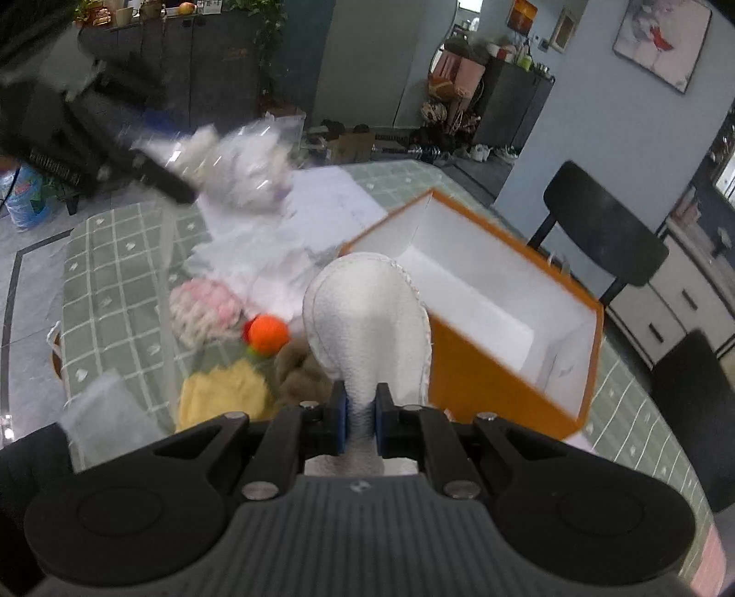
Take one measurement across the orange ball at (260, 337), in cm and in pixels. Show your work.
Physical span ~ 4.6 cm
Opposite edges: (249, 349), (280, 318)
Apparent span = sqrt((280 - 249)**2 + (349 - 318)**2) = 44 px
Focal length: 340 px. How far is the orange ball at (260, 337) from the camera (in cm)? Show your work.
Distance from the camera = focal length * physical span / apparent span = 340 * 4.6 / 44 = 35.5 cm
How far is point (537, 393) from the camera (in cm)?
27.7
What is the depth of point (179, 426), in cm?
28.6
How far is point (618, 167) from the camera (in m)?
1.313
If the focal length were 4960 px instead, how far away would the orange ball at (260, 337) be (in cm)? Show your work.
Distance from the camera = focal length * physical span / apparent span = 4960 * 4.6 / 44 = 518.5 cm
